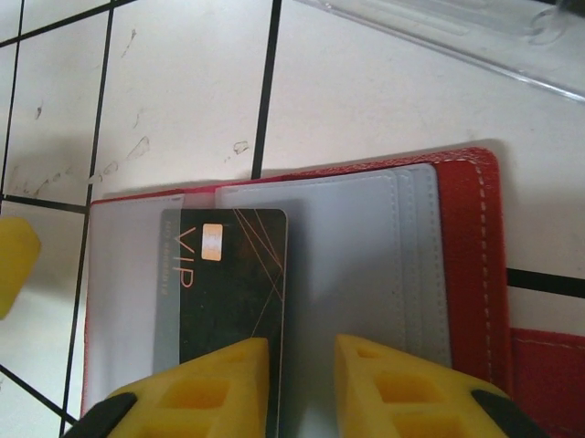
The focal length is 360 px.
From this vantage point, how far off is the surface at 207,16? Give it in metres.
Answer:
0.138
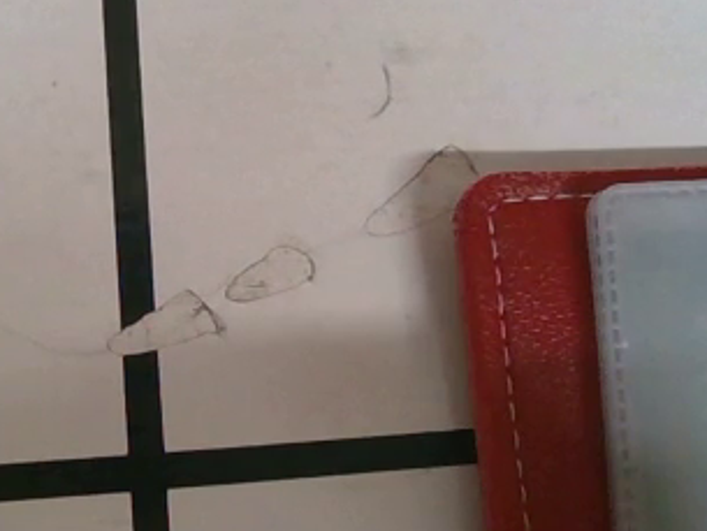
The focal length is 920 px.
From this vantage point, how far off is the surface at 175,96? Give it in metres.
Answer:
0.105
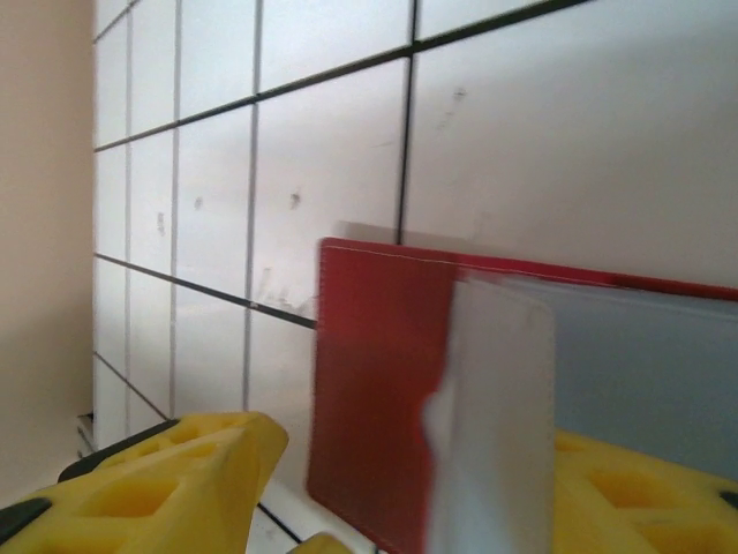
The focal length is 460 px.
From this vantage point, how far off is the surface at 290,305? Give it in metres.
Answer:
0.202
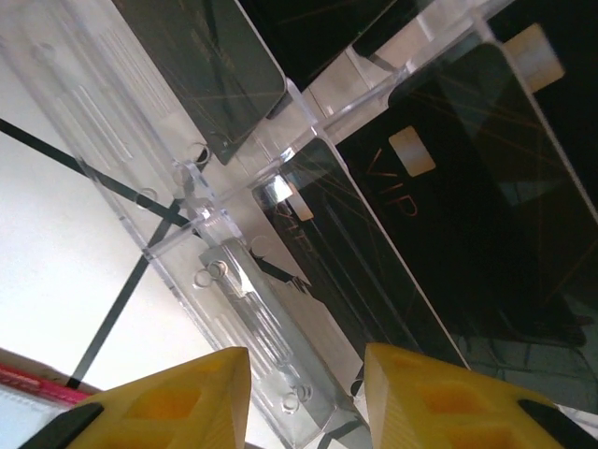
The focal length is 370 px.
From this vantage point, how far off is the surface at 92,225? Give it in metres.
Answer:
0.134
